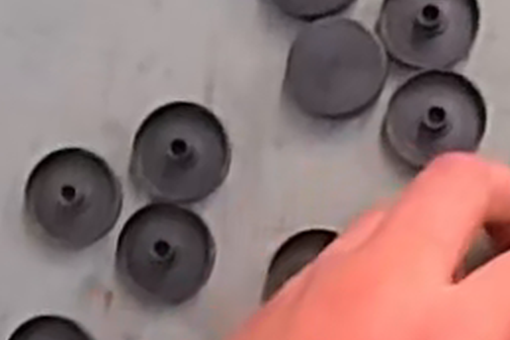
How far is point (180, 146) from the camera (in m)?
0.377
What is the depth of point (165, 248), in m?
0.376
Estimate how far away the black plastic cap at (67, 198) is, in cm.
38.4
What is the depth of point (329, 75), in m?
0.367
